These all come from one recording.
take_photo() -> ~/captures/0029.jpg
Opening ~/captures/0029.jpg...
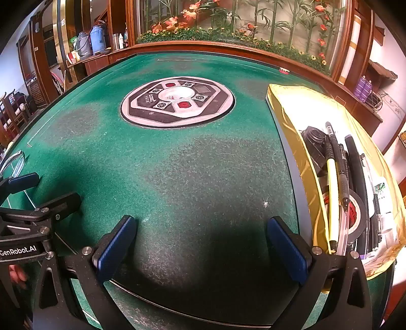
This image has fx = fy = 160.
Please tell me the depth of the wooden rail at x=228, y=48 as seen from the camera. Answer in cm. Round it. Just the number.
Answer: 89
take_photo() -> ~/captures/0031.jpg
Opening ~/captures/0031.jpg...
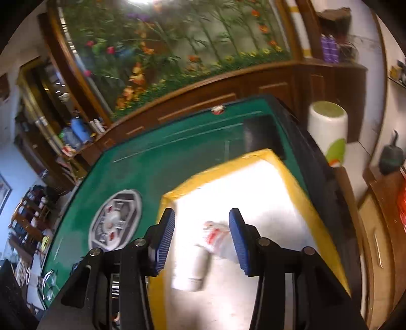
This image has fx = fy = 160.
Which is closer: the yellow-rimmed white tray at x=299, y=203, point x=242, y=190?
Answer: yellow-rimmed white tray at x=299, y=203
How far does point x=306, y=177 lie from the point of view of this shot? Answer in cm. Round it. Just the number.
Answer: 20
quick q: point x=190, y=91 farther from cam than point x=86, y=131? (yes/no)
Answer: no
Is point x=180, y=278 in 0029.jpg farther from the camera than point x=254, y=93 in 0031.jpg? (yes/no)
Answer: no
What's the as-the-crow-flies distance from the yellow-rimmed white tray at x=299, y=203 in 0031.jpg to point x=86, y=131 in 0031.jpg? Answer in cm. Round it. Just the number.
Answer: 201
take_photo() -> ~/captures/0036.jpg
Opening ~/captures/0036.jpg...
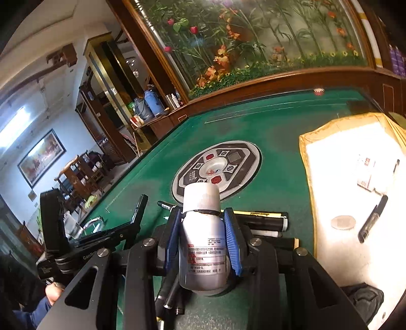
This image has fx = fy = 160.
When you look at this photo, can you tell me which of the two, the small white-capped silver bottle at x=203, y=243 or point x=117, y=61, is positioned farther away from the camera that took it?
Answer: point x=117, y=61
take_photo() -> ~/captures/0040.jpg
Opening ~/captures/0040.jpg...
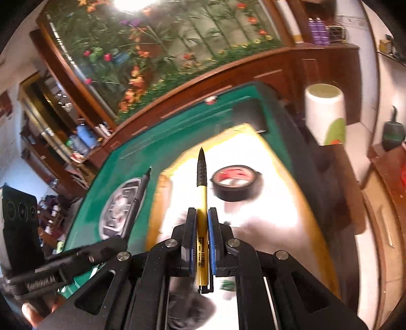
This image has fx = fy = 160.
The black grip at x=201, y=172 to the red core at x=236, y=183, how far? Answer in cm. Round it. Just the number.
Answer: 5
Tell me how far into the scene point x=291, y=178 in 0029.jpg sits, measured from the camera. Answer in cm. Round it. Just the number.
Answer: 15
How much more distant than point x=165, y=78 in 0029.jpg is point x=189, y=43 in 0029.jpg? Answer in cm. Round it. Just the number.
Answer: 62
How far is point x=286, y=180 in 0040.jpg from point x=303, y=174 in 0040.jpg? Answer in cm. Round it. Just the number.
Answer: 4
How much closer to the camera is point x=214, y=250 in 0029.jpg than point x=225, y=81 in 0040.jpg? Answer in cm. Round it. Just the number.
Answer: 92
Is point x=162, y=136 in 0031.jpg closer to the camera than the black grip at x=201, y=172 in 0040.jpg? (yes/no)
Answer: no
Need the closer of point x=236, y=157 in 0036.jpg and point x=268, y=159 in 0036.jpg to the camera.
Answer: point x=268, y=159 in 0036.jpg
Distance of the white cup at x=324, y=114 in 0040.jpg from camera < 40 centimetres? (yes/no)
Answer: no
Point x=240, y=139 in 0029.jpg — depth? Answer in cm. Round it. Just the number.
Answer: 18
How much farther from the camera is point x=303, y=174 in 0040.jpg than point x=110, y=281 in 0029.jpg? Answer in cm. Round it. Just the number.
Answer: 10
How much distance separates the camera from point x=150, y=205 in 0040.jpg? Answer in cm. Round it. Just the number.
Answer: 30
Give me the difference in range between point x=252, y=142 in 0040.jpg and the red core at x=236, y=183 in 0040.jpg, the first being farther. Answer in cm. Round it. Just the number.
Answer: 5
